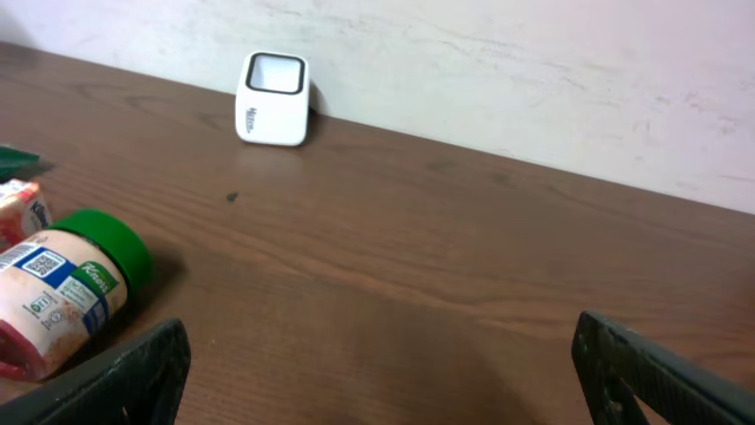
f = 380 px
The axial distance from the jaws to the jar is 0.106 m.
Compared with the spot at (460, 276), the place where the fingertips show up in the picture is lower.
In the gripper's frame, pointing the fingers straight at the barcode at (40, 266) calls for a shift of 0.179 m left and 0.040 m down.
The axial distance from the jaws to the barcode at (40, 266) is 0.099 m.
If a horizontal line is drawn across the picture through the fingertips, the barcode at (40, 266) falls above it.
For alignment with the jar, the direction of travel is left.
